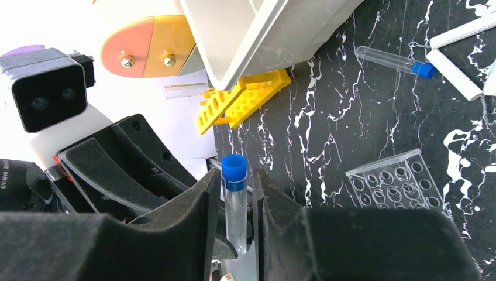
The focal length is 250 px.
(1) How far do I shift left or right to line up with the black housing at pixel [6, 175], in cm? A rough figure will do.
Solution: It's 17 cm left.
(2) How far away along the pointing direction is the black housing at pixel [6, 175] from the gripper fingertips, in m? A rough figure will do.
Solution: 0.02 m along the approach axis.
